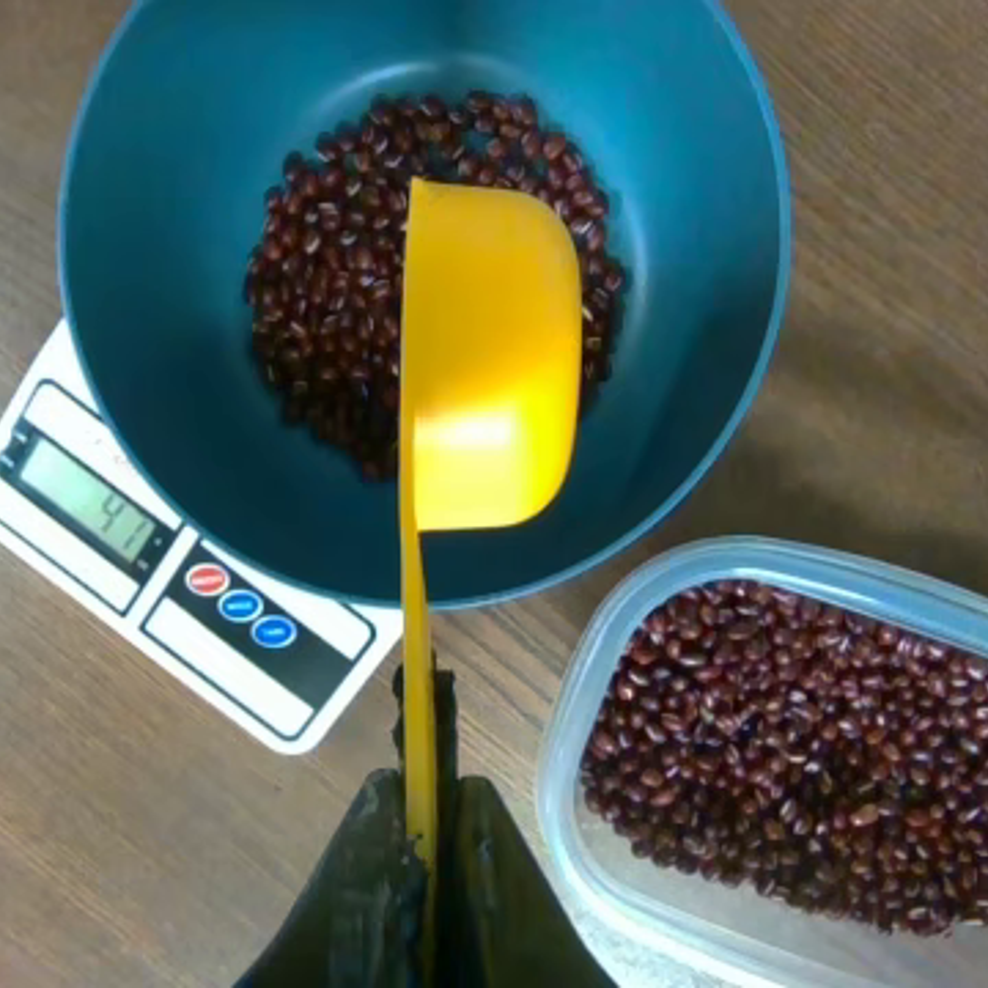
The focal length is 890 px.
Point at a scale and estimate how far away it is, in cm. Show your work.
Pixel: (270, 646)
Edges: (6, 410), (344, 704)
Size in pixels = √((344 - 6)² + (704 - 410)²) = 448 px
Real size ≈ 15.2 cm
Distance = focal length × real size / size in pixels = 890 × 15.2 / 448 = 30.2 cm
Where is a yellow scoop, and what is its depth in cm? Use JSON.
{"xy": [489, 289], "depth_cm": 13.6}
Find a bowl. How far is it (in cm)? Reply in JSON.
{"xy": [240, 78], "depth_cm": 23.6}
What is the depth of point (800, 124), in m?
0.287
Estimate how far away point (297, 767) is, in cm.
32.6
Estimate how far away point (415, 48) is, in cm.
25.1
